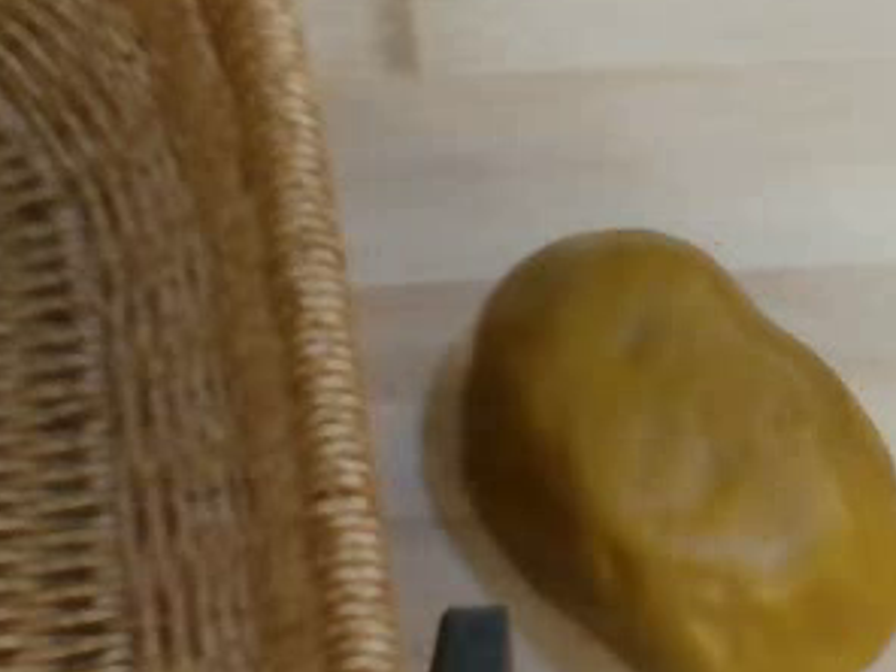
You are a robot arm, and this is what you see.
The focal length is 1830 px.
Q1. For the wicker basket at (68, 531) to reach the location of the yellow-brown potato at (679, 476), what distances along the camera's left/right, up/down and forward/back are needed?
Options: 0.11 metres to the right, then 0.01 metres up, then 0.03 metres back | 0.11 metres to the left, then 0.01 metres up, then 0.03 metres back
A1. 0.11 metres to the right, then 0.01 metres up, then 0.03 metres back

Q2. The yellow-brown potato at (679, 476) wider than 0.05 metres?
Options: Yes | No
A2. Yes

